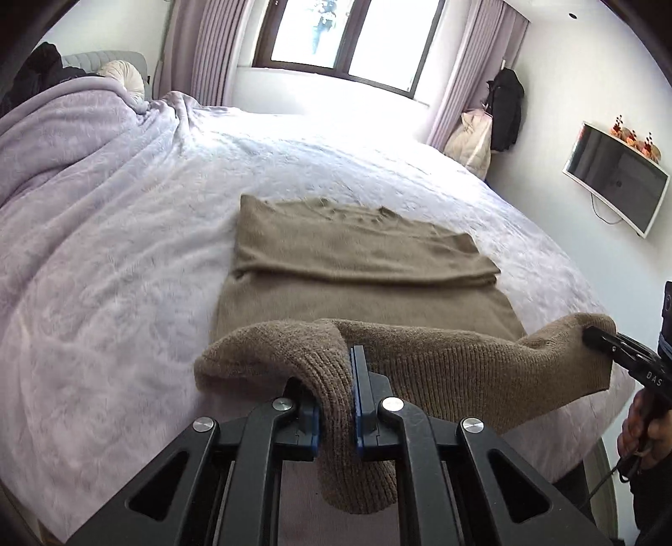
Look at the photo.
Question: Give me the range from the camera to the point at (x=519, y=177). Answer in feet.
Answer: Its depth is about 5.2 ft.

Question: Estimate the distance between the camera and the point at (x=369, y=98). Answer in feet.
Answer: Looks like 5.3 ft.

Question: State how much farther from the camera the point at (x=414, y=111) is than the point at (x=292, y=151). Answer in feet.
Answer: The point at (x=414, y=111) is farther by 3.3 ft.

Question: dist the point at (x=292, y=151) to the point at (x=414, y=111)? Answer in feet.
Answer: The distance is about 5.3 ft.

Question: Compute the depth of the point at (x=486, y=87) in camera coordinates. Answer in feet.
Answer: It's 4.6 ft away.

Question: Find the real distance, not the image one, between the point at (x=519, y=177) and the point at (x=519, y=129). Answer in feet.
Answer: Somewhere around 1.4 ft.

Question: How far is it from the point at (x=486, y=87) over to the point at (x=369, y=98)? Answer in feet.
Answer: approx 3.4 ft

